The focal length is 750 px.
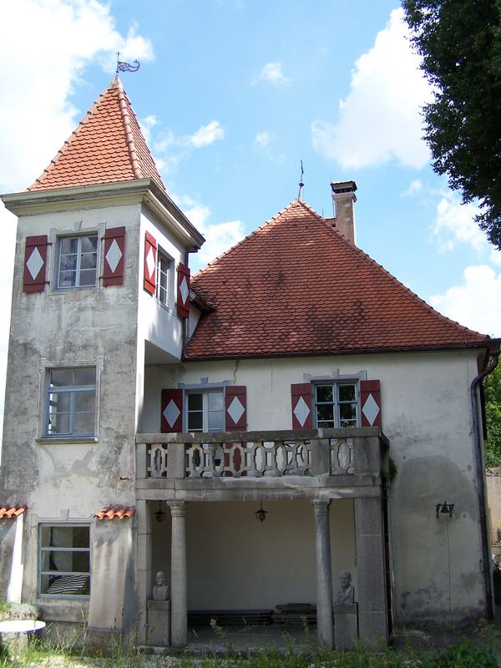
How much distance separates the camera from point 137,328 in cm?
1359

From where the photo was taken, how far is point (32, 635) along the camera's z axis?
12102 millimetres

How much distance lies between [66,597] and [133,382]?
3.81 metres

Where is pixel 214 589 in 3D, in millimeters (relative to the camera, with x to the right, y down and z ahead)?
(-739, 5189, 15328)

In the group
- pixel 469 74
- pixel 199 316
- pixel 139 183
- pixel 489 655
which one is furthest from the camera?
pixel 199 316

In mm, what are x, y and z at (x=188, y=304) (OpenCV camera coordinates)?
(-1336, -637, 16188)

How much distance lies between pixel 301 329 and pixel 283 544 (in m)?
4.41

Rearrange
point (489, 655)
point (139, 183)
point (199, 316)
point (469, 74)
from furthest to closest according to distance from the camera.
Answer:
1. point (199, 316)
2. point (139, 183)
3. point (469, 74)
4. point (489, 655)

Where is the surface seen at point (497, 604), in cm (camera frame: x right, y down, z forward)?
(522, 573, 1594)

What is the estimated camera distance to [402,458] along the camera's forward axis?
588 inches

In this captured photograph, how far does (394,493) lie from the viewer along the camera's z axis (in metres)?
14.9

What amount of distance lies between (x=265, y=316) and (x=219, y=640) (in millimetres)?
6762

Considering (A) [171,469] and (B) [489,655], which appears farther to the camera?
(A) [171,469]

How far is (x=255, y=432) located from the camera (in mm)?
12531

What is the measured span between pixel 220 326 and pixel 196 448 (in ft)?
13.6

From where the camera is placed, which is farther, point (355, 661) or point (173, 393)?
point (173, 393)

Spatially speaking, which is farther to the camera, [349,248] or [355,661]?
[349,248]

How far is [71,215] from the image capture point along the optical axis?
14.4 metres

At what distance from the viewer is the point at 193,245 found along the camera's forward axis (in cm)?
1666

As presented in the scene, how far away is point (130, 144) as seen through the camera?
15.1m

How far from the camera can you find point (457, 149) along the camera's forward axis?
40.2ft

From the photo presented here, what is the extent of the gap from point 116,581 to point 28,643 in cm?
160

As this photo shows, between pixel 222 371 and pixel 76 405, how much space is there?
3.32 meters
